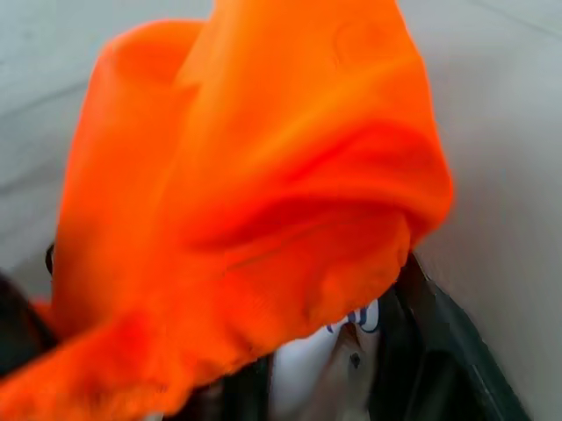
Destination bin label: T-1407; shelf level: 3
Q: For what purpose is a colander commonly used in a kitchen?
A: A colander is commonly used to drain water from food such as pasta or washed vegetables.
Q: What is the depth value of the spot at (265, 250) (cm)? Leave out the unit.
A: 5.8
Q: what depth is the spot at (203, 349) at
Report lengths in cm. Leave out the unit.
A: 5.5
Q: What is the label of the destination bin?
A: The destination bin label is T-1407.
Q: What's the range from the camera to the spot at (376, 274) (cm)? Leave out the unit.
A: 6.0
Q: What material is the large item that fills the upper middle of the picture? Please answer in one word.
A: Fabric
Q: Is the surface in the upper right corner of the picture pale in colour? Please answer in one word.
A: Yes
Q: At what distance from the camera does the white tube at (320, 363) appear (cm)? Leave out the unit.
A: 6.6
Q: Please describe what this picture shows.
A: The picture shows a blurry close-up of bright orange fabric with a gathered edge, held above a dark container that has a white item with blue markings inside it, against a pale surface.
